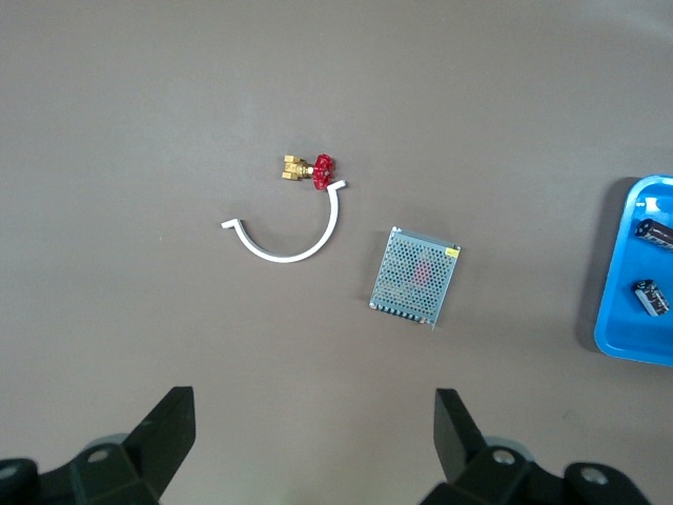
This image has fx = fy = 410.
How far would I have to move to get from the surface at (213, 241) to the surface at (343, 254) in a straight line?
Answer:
20.8 cm
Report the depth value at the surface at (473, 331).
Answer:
63.2 cm
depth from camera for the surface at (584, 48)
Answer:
56.6 cm
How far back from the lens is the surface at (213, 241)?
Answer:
65.0 cm
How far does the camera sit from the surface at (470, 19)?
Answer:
57.4 cm
